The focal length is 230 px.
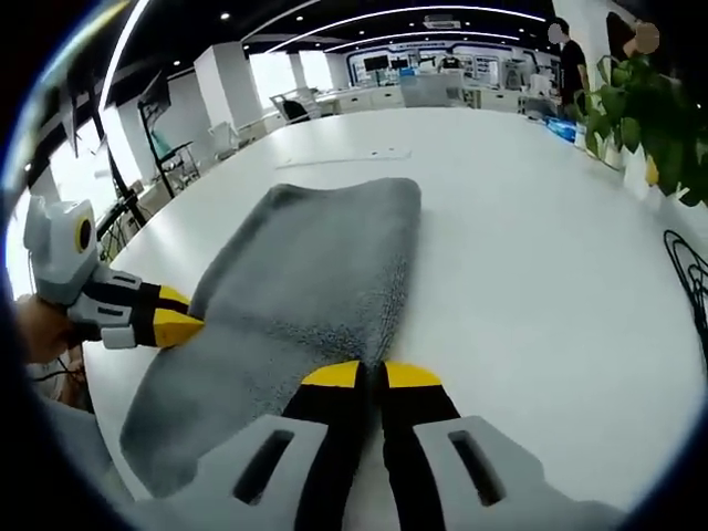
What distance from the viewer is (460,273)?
165mm

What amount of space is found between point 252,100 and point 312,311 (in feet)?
16.439

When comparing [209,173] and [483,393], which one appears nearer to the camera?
[483,393]

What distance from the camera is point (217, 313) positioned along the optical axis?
15.6cm

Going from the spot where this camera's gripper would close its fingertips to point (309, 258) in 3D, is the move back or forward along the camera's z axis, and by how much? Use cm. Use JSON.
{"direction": "forward", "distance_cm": 5.2}

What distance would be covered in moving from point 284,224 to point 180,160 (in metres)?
2.373

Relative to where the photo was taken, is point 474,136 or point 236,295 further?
point 474,136

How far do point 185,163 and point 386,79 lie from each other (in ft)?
16.682

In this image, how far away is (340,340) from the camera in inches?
4.87

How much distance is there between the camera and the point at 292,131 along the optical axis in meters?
0.813

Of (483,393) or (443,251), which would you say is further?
(443,251)

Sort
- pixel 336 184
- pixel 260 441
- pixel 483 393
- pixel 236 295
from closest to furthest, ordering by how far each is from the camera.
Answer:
pixel 260 441 → pixel 483 393 → pixel 236 295 → pixel 336 184

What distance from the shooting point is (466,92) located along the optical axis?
1.834 metres

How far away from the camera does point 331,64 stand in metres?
4.991

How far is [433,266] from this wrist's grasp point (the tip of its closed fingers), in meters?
0.079

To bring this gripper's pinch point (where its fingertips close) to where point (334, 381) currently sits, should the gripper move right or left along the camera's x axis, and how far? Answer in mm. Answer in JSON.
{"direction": "left", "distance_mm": 24}

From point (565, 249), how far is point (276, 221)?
0.290 metres

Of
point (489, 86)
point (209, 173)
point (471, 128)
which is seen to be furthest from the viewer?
point (489, 86)

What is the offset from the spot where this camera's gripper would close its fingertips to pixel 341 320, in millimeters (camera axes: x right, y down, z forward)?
(-26, -19, 4)

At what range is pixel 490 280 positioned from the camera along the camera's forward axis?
0.155 metres

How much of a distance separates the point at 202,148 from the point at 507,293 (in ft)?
16.391

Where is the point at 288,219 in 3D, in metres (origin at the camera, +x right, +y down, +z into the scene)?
(-0.080, -0.039, 0.227)

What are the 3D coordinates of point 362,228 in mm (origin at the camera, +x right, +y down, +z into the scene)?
(-3, -23, 188)

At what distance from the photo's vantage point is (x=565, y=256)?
152mm

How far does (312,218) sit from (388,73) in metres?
6.166

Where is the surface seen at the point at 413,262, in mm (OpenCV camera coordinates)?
(37, 4, 182)

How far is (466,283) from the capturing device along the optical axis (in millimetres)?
157
